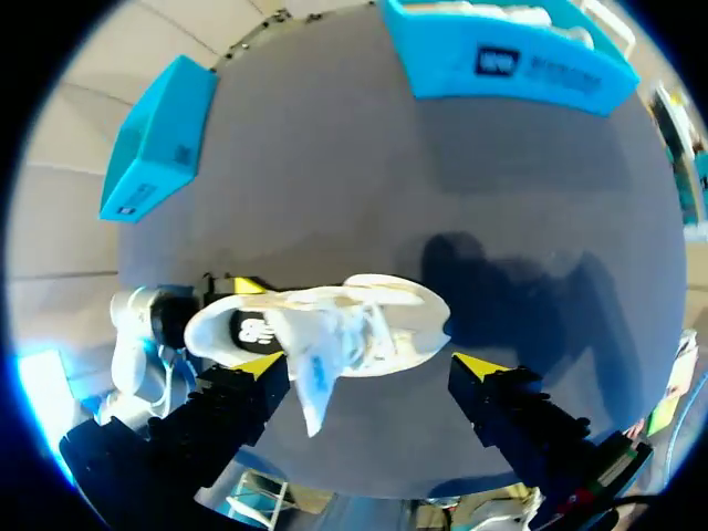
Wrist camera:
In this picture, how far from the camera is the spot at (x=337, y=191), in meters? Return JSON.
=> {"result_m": 0.271}
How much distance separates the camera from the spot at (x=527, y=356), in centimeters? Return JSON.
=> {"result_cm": 23.2}
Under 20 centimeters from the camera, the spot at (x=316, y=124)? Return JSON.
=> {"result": false}
